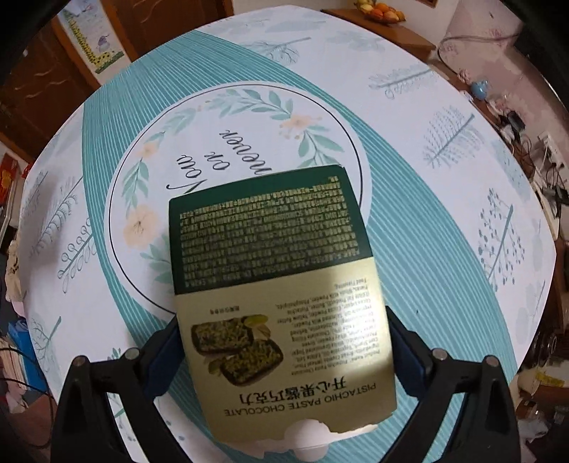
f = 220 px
| point x=435, y=141 camera depth | 0.141 meters. |
| less depth (point x=436, y=190 vs point x=260, y=309) | Point x=260, y=309. |
| point x=408, y=248 camera depth | 0.120 meters. |
| the patterned tablecloth near x=408, y=150 distance to camera | 0.137 meters. |
| point x=435, y=141 distance from the patterned tablecloth near x=408, y=150 | 0.040 meters. |
| depth of point x=402, y=189 | 0.129 meters. |
| point x=333, y=317 distance from viewpoint | 0.080 meters. |
